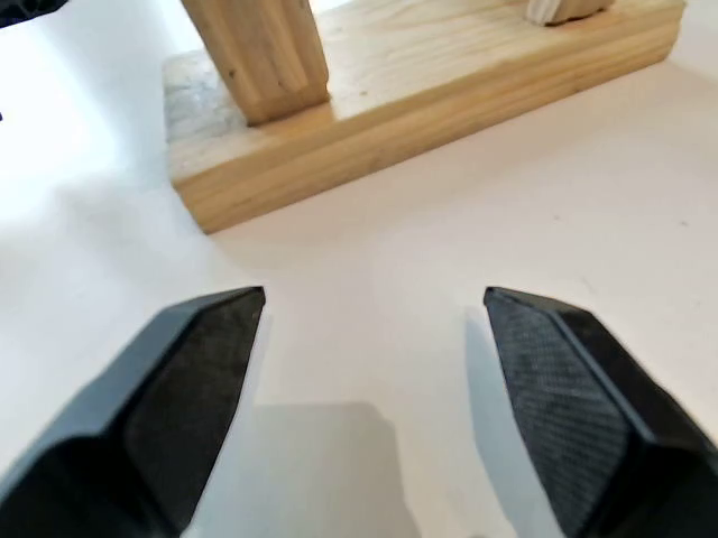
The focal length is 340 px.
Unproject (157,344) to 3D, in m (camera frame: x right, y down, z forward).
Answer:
(-0.037, 0.011, 0.062)

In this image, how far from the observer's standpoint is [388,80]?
0.156 metres

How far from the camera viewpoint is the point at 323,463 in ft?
0.301

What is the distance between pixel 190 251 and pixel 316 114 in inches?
3.12

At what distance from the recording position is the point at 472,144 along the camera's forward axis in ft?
0.547

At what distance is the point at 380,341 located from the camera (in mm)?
111

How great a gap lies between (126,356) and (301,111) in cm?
12.6

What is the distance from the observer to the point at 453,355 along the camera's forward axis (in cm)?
10.6

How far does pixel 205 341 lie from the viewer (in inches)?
2.76

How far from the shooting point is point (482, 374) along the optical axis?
0.332ft

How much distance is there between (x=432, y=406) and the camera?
9.7 centimetres

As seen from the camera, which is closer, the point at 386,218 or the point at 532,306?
the point at 532,306

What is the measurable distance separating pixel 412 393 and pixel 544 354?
42 mm

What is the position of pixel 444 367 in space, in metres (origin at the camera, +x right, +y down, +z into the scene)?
(0.025, 0.025, 0.104)

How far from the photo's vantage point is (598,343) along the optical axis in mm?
61

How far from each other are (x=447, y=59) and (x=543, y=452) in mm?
168

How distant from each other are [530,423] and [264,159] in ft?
0.425

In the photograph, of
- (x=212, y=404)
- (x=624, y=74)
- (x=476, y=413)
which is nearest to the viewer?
(x=212, y=404)

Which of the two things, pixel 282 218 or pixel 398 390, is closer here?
pixel 398 390

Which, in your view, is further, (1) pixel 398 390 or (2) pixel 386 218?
(2) pixel 386 218

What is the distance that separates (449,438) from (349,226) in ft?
0.289

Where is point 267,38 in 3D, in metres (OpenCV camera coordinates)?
(-0.036, -0.092, 0.127)

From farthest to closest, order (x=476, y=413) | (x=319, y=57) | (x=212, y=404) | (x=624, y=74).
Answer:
(x=624, y=74) → (x=319, y=57) → (x=476, y=413) → (x=212, y=404)
